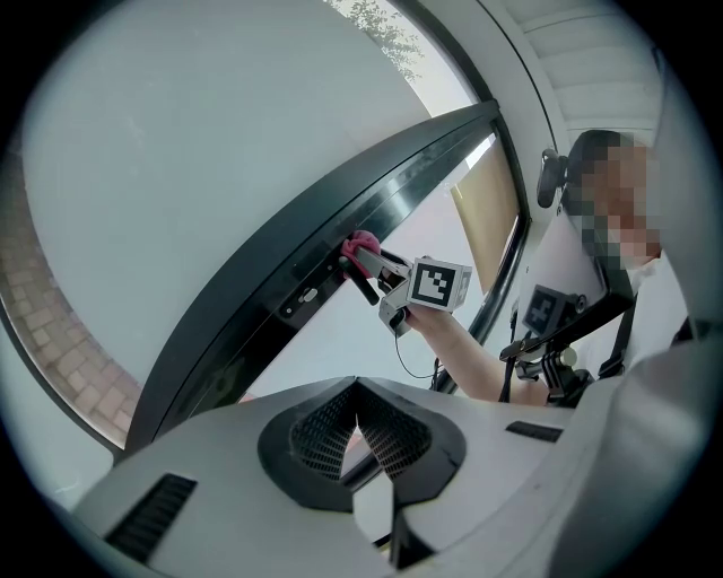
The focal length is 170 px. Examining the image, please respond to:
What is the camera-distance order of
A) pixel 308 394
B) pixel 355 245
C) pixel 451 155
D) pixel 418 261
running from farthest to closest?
1. pixel 451 155
2. pixel 355 245
3. pixel 418 261
4. pixel 308 394

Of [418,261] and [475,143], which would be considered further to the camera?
[475,143]

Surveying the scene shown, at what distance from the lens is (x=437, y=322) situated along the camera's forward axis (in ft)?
0.842

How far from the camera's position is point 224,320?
248 mm

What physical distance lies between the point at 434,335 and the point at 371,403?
8.59 inches

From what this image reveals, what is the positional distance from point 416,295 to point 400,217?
22.4cm

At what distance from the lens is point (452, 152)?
441 millimetres

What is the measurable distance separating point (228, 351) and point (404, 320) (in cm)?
33.3

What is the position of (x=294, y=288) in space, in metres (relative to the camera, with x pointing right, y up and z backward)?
(-0.125, -0.007, -0.302)

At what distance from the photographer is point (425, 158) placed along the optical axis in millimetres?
378

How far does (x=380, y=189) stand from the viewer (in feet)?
1.069

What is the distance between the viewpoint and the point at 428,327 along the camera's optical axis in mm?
267

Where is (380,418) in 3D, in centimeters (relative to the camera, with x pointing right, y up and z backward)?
(0.9, -6.7, -7.3)

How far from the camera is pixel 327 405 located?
0.067 meters

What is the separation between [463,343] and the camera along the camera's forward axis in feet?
0.804

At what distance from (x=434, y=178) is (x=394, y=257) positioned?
0.296 metres

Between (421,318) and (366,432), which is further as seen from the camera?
(421,318)
